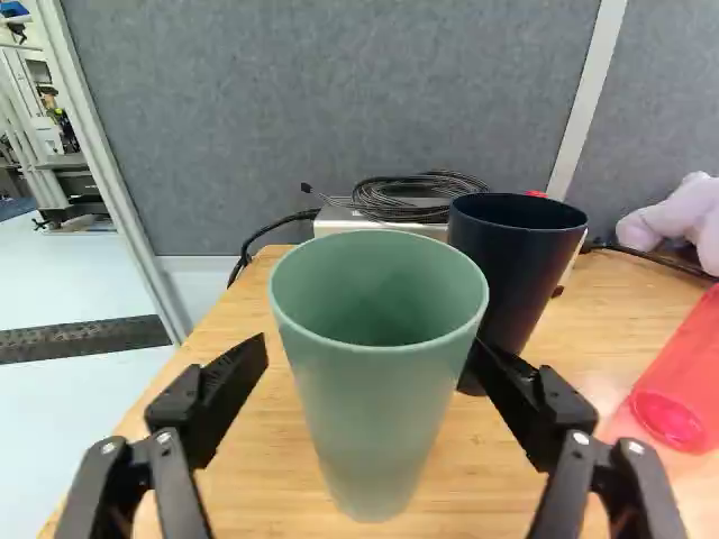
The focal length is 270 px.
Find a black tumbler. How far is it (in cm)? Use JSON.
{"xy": [522, 238], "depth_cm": 15.4}
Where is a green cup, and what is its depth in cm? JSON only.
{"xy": [378, 309], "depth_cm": 16.7}
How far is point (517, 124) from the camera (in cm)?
46.2
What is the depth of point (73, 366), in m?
1.117
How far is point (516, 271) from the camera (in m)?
0.167
